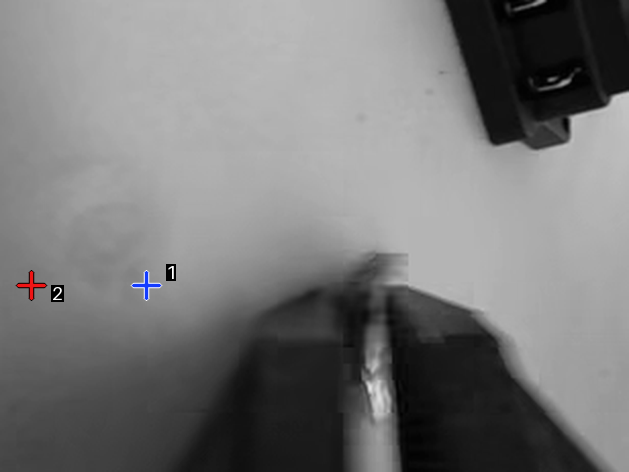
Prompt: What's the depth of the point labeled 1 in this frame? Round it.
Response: From where the picture was taken, the point labeled 1 is about 8 centimetres away.

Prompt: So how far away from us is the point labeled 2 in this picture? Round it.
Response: The range from the camera to the point labeled 2 is 7 centimetres.

